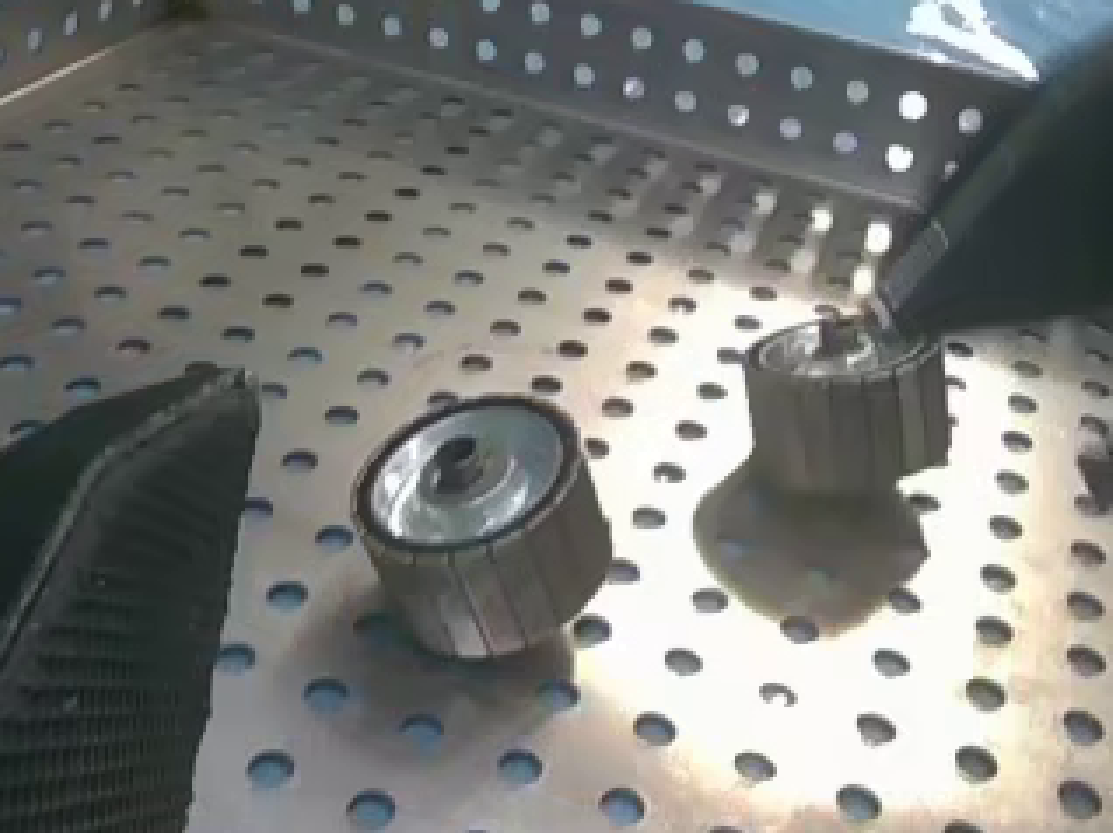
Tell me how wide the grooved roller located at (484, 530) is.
1.2 in
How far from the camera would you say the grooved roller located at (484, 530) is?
7.4 in
